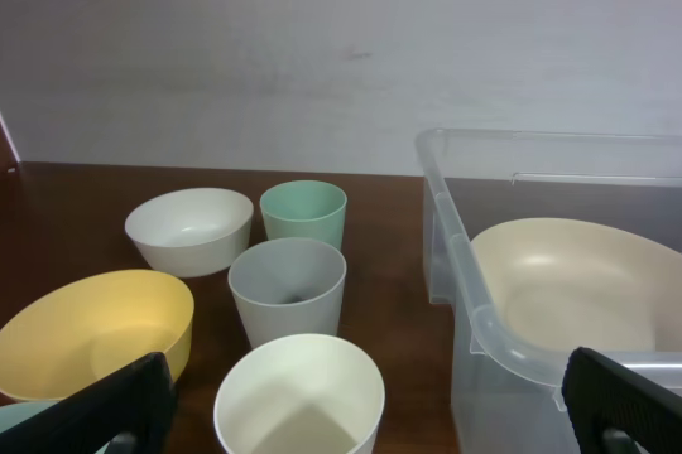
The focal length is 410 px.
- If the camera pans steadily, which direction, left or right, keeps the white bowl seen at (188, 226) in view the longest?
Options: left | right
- left
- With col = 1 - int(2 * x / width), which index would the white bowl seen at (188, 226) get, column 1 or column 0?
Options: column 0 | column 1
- column 1
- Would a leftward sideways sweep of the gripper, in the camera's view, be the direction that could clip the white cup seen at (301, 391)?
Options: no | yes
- yes
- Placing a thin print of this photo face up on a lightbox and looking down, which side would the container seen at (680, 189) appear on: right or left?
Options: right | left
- right
